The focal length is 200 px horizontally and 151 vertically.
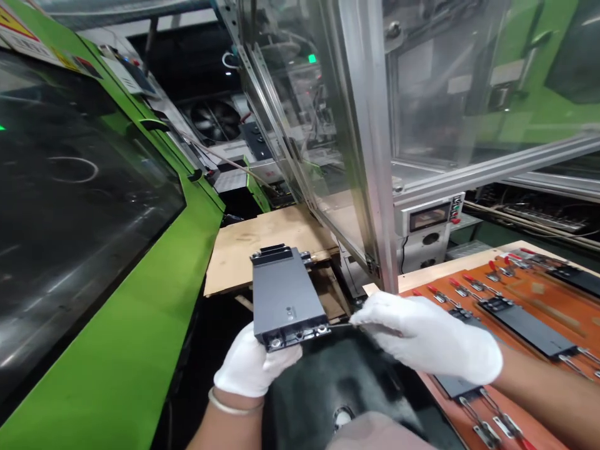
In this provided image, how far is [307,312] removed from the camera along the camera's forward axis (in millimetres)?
245

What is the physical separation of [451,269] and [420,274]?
0.442ft

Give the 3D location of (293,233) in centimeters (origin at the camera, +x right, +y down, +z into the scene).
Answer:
(-2.7, 4.5, 84.6)

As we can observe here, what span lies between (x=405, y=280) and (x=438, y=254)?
60.0 cm

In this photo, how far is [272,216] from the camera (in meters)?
1.075

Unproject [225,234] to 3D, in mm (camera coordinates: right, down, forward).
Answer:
(-374, 65, 1041)

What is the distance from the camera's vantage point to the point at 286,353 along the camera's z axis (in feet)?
0.813

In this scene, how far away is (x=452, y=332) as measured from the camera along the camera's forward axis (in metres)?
0.176

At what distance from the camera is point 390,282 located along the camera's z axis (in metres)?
0.353

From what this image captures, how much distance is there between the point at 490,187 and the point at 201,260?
2.302 metres

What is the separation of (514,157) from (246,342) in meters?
0.452

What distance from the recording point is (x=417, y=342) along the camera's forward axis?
17.6cm

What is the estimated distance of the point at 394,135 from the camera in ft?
3.573

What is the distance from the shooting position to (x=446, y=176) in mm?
233

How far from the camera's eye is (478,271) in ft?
2.459

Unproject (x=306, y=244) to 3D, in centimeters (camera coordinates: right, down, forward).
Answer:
(2.7, 9.6, 74.7)

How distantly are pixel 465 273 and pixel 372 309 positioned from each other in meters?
0.820
